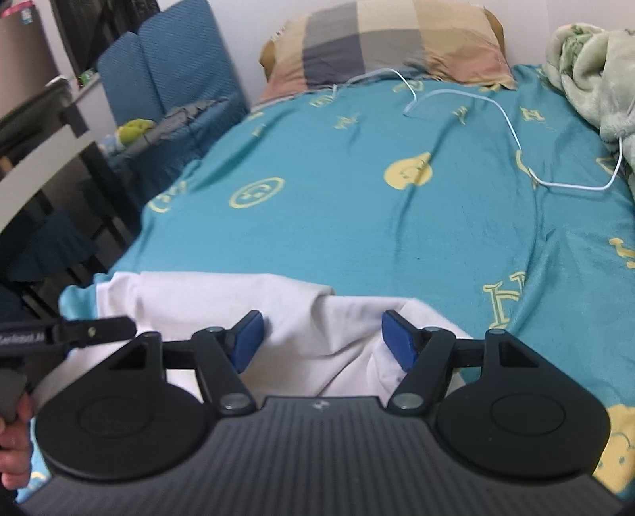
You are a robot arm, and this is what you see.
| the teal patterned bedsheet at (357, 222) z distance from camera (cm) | 28.8 |
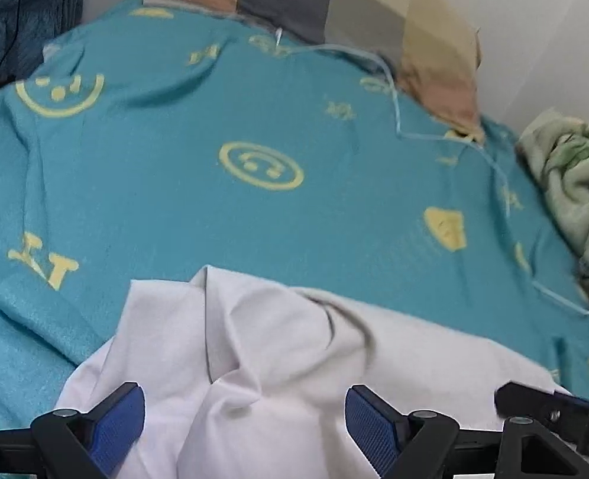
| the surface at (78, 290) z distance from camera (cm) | 20.2 |
